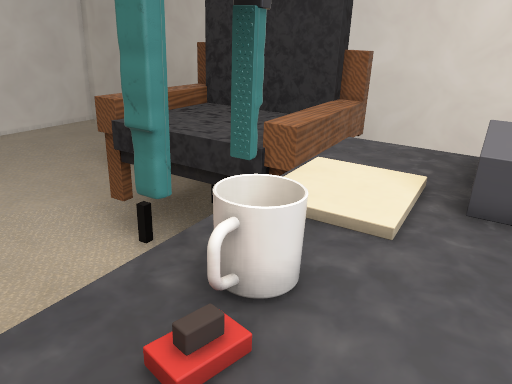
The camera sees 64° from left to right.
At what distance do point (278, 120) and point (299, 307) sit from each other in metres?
1.137

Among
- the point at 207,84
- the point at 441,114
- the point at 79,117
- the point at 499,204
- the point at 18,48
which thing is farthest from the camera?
the point at 79,117

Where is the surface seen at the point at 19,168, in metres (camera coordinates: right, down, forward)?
(-1.723, -0.171, 2.979)

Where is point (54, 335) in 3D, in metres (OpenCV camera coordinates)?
(-0.162, 0.115, 0.329)

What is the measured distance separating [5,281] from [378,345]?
1752mm

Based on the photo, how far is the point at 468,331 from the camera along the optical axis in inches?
13.85

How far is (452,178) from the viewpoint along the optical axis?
2.445 feet

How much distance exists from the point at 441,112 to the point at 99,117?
2223 mm

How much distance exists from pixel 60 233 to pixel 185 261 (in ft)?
6.117

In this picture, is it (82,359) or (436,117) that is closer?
(82,359)

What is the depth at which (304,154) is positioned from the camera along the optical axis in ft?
4.797

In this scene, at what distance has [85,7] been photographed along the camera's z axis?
4.237 m

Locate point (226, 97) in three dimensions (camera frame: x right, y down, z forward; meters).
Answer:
(-0.163, -0.521, 2.254)

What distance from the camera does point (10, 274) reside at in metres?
1.708

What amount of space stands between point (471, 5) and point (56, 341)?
2983 mm

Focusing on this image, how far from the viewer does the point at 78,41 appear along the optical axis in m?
4.327

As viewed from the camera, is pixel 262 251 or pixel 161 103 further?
pixel 262 251

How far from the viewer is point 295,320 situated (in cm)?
35.7

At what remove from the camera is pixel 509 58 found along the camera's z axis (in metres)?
2.537

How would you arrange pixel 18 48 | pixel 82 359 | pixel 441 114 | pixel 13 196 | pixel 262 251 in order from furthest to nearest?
pixel 18 48, pixel 441 114, pixel 13 196, pixel 262 251, pixel 82 359

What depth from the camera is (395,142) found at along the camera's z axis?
3038 mm

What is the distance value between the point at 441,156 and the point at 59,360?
0.824m

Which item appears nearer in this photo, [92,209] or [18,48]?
[92,209]
